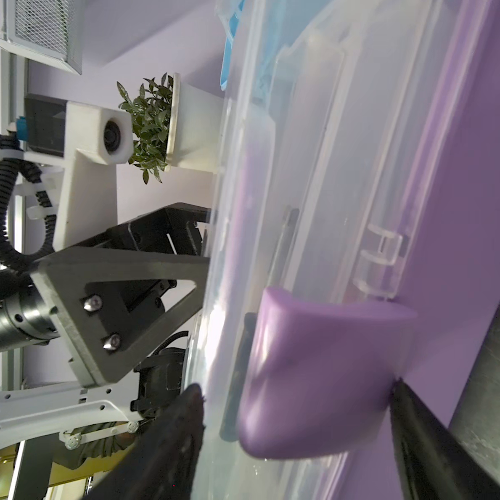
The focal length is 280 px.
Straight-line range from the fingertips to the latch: 2 cm.
